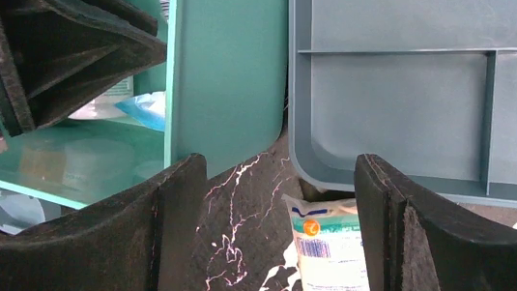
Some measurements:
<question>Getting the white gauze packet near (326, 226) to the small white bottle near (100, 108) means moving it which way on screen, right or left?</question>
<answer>Left.</answer>
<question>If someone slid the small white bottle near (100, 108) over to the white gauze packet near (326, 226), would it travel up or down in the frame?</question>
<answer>Down.</answer>
